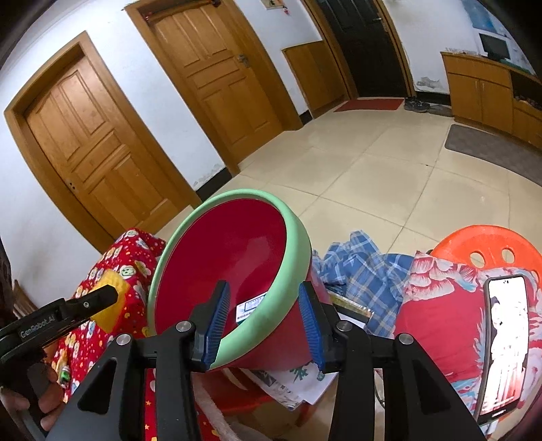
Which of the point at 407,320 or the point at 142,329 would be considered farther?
the point at 142,329

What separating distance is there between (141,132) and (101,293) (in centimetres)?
161.9

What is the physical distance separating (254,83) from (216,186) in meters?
1.176

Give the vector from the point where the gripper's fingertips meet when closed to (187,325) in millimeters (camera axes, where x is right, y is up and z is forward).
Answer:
(-33, -1, -55)

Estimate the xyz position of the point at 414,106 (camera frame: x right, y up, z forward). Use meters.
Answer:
(1.335, 1.132, 1.279)

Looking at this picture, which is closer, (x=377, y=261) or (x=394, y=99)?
(x=377, y=261)

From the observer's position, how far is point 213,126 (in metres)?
1.563

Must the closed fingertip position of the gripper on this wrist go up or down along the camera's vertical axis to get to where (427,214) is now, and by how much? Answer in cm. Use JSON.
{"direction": "up", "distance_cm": 11.1}

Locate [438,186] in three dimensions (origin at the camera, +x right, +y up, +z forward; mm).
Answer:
(840, 224, 749)

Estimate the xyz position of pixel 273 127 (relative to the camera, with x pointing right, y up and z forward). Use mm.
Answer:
(82, 1150, 2092)

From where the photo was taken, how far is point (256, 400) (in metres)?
0.272

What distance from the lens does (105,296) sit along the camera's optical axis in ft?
0.460

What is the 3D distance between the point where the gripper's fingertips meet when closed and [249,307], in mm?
295

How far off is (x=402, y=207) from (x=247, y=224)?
2.625ft

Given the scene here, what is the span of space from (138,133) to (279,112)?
144.6 centimetres

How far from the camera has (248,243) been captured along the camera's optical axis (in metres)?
0.359

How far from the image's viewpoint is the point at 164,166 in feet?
4.816

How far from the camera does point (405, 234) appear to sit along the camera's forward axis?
70.4cm

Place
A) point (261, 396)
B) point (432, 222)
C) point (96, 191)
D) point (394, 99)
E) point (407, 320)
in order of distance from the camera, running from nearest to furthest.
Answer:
point (407, 320) → point (261, 396) → point (432, 222) → point (96, 191) → point (394, 99)

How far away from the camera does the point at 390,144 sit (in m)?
1.151

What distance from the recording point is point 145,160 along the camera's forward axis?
1515mm

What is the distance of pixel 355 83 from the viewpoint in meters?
1.992

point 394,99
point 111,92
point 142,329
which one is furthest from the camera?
point 394,99

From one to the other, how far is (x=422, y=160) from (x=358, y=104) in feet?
4.852

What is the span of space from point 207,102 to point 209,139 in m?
0.428

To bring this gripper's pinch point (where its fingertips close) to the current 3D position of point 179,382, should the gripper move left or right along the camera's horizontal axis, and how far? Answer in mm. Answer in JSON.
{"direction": "left", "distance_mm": 27}
